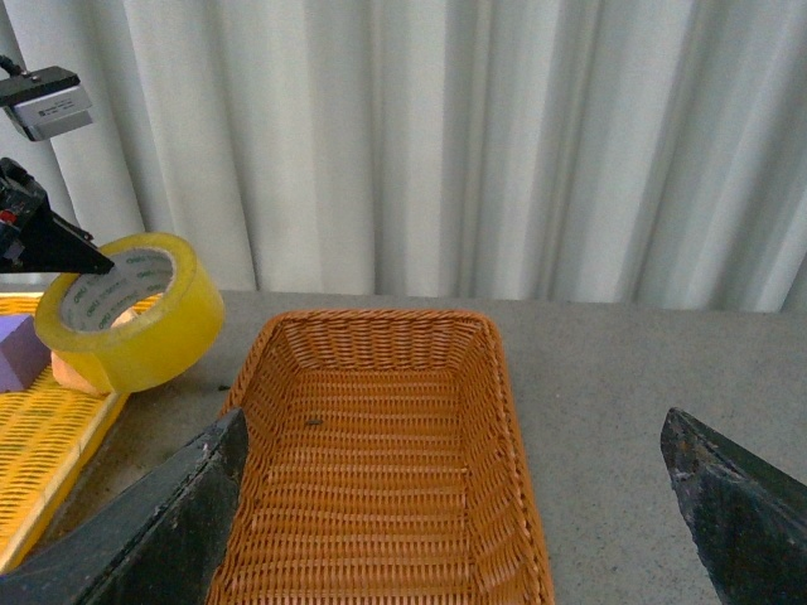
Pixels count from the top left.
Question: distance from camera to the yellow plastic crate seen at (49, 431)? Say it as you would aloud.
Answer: forty-eight centimetres

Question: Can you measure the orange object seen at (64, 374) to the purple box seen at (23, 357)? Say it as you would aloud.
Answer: seven centimetres

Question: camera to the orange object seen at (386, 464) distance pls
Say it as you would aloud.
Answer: forty-three centimetres

